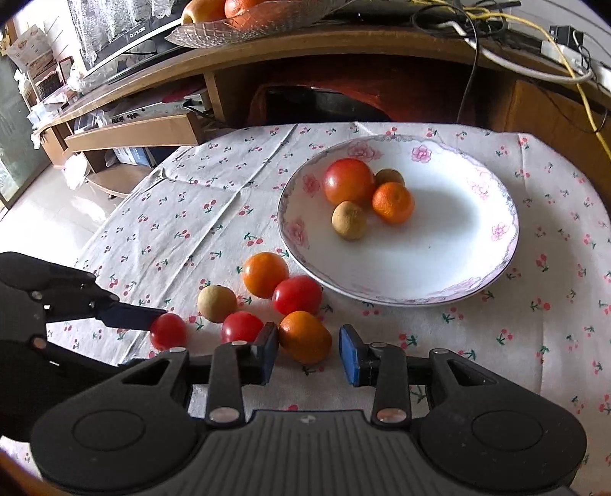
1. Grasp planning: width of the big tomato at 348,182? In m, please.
0.041 meters
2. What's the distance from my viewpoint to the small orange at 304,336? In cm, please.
13.4 centimeters
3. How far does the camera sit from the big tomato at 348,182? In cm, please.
20.7 centimeters
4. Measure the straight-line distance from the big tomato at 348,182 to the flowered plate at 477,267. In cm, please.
11.2 centimeters
